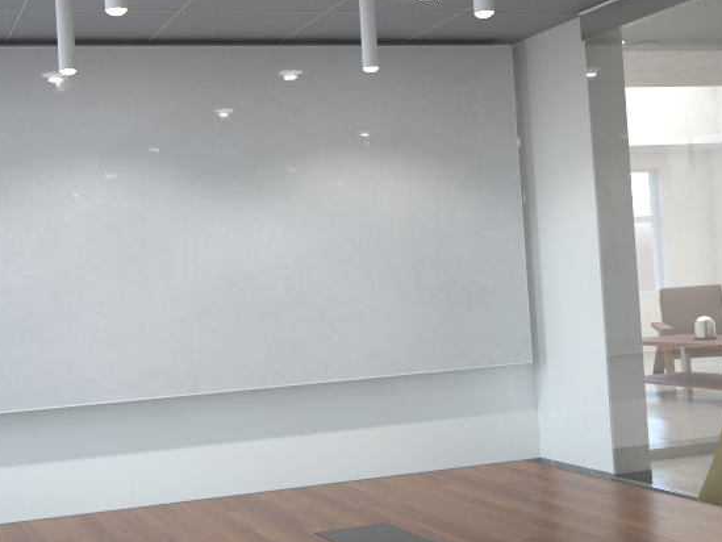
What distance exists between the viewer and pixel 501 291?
30.0 ft

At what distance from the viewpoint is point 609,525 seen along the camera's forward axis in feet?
12.3

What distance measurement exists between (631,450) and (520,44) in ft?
10.8

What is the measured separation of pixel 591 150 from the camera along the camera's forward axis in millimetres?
8607

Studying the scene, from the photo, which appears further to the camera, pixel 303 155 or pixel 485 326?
pixel 485 326

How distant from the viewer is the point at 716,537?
3543 mm

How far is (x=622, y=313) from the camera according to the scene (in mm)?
8325

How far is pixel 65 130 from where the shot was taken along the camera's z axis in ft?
25.8

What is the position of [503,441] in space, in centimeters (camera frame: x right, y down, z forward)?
(111, 134, 934)

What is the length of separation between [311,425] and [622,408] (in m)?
2.23

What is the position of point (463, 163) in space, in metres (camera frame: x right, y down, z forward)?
(0.77, -0.82, 9.04)

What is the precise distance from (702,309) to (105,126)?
4.11 metres

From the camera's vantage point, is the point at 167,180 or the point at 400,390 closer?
the point at 167,180

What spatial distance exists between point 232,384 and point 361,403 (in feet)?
3.66

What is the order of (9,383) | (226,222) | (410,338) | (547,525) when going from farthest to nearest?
(410,338), (226,222), (9,383), (547,525)

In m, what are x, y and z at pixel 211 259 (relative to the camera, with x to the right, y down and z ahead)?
(-1.07, -0.08, 8.23)

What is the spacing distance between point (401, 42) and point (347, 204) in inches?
54.2

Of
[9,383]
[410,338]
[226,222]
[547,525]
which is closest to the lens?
[547,525]

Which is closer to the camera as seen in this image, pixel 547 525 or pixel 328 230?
pixel 547 525

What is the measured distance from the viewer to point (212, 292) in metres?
8.23

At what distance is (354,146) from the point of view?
8.69 metres

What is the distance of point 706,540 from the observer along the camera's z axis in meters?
3.51

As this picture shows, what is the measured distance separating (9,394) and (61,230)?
1157mm
